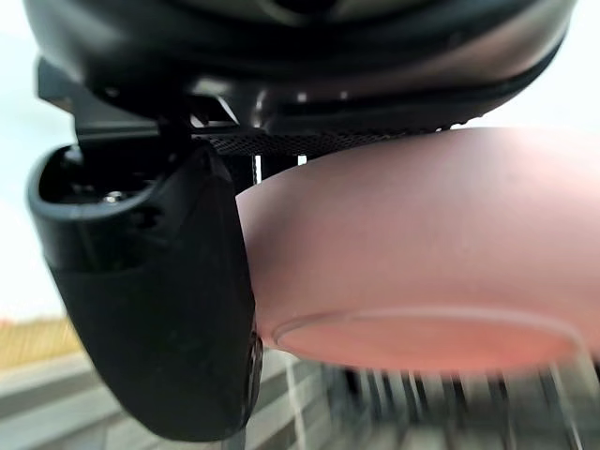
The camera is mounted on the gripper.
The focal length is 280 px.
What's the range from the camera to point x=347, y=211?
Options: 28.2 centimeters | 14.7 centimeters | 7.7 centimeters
7.7 centimeters
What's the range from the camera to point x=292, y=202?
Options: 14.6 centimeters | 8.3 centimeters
8.3 centimeters
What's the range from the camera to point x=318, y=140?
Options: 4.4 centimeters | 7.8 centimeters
7.8 centimeters
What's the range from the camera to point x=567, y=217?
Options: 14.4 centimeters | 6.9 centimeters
6.9 centimeters
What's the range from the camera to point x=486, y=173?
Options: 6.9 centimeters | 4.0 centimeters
6.9 centimeters
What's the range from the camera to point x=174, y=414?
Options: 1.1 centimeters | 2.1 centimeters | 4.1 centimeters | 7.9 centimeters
7.9 centimeters
